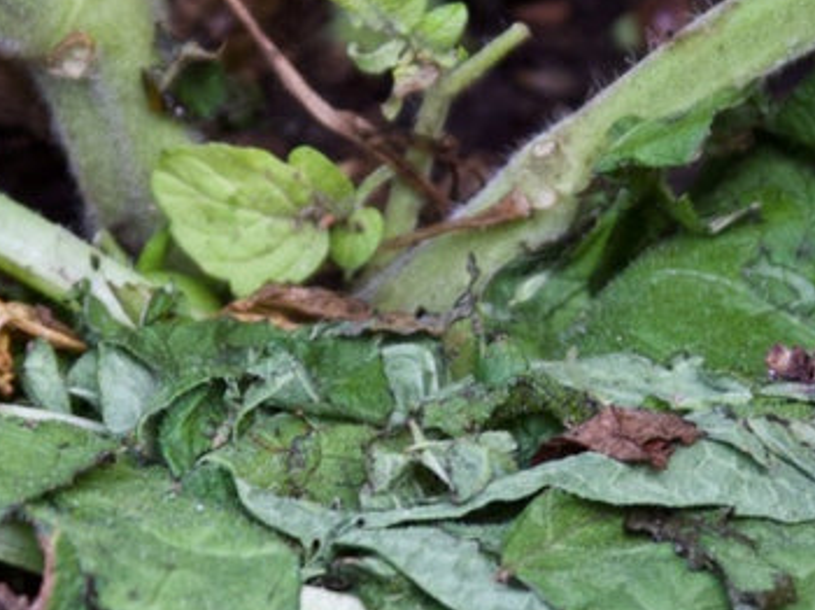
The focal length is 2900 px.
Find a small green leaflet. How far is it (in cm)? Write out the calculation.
Pixel: (264, 213)
Opposite edges: (154, 192), (383, 233)
Apparent size = √((383 - 154)² + (233 - 192)²) = 233 px
True size ≈ 5.0 cm
Distance = focal length · true size / apparent size = 2900 · 5.0 / 233 = 62.2 cm
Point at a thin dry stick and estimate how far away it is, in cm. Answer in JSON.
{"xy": [287, 66], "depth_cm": 64.5}
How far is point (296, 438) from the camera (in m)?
0.587
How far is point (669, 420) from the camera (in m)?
0.581
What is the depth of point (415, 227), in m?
0.660
